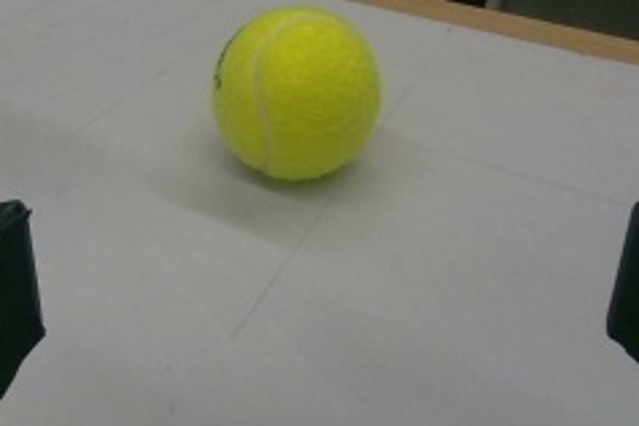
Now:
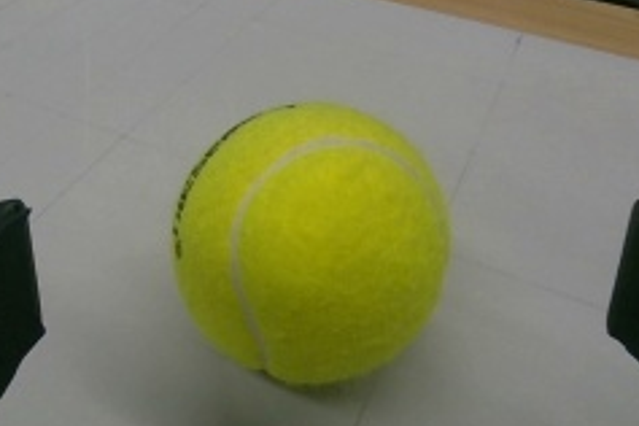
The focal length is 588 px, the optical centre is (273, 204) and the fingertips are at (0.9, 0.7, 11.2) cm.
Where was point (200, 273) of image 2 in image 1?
[233, 87]
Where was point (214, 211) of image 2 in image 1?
[242, 53]
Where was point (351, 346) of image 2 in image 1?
[320, 130]
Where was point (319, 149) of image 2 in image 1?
[303, 18]
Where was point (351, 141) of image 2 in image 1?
[321, 17]
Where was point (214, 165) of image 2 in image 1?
[242, 34]
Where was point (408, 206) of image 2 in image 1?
[352, 52]
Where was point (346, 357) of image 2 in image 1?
[316, 139]
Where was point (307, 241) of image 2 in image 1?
[295, 61]
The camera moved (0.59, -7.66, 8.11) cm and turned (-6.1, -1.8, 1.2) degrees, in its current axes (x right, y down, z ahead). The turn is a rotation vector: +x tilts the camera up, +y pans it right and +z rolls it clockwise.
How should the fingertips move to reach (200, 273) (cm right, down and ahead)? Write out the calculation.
Match in image 1: (233, 87)
Lens distortion: small
Corrected for the turn = (233, 87) rotated by (6.1, 1.8, -1.2) degrees = (248, 21)
Disparity in y = 21 - 273 = -252 px
Pixels from centre = 21 - 204 = -183 px
Depth = (focal length · move down - pixels from centre · move ahead) / disparity = (588 · (-7.66) - (-183) · 8.11) / (-252) = (-4504.08 - (-1484.13)) / (-252) = -3019.95 / (-252) = 12.0 cm
Right of the camera = (x - centre x) · depth / focal length = (200 - 273) · 12.0 / 588 = -1.5 cm
Down from the camera = (y - centre y) · depth / focal length = (273 - 204) · 12.0 / 588 = 1.4 cm
From the fingertips = (right, down, depth) - fingertips = (-1.5, 1.4, 12.0) - (0.9, 0.7, 11.2) = (-2.4, 0.7, 0.8) cm
Would closing now pinch that exact spot? maybe
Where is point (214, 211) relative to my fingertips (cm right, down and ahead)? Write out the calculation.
Match in image 1: (242, 53)
Lens distortion: small
Corrected for the turn = (242, 53) rotated by (6.1, 1.8, -1.2) degrees = (256, -15)
Disparity in y = -15 - 211 = -226 px
Pixels from centre = -15 - 204 = -219 px
Depth = (focal length · move down - pixels from centre · move ahead) / disparity = (588 · (-7.66) - (-219) · 8.11) / (-226) = (-4504.08 - (-1776.09)) / (-226) = -2727.99 / (-226) = 12.1 cm
Right of the camera = (x - centre x) · depth / focal length = (214 - 273) · 12.1 / 588 = -1.2 cm
Down from the camera = (y - centre y) · depth / focal length = (211 - 204) · 12.1 / 588 = 0.1 cm
From the fingertips = (right, down, depth) - fingertips = (-1.2, 0.1, 12.1) - (0.9, 0.7, 11.2) = (-2.1, -0.6, 0.9) cm
Would closing now pinch that exact spot? maybe
